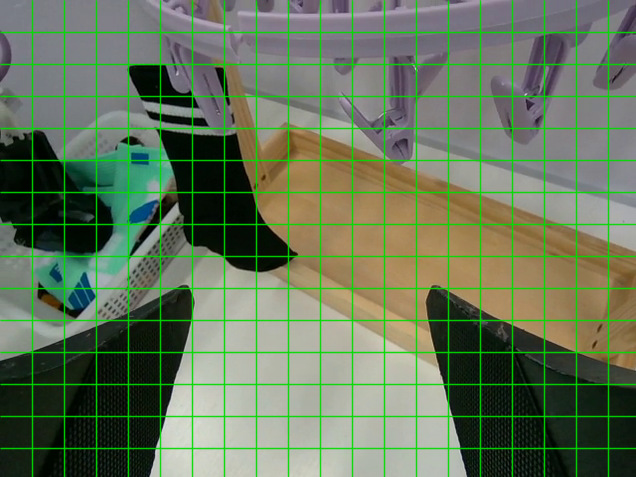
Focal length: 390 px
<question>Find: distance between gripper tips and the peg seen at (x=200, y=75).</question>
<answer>0.147 m</answer>
